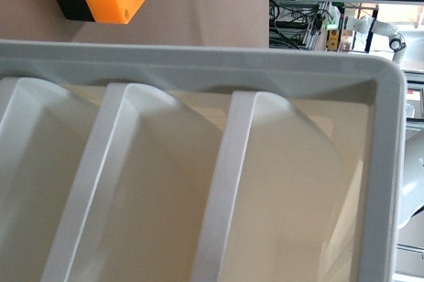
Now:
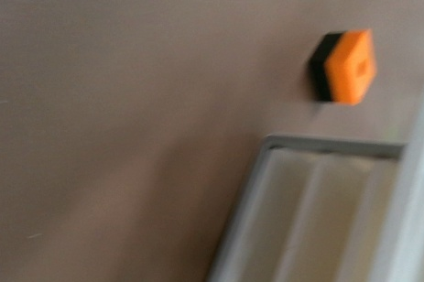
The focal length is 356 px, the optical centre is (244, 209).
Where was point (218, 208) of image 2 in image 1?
out of view
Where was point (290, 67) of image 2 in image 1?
out of view
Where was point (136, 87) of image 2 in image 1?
out of view
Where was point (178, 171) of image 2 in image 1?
out of view
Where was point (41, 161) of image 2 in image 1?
out of view
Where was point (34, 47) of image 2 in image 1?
out of view
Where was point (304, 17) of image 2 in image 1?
out of view
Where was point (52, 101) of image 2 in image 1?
out of view
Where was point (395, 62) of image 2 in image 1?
[207, 10]
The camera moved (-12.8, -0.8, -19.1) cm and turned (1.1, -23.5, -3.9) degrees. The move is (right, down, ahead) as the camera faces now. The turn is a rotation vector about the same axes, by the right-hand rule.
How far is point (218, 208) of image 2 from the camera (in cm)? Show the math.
Match in image 1: out of view, so can't triangulate
Depth: about 42.7 cm
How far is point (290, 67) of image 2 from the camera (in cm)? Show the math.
Match in image 1: out of view, so can't triangulate
Depth: about 48.2 cm
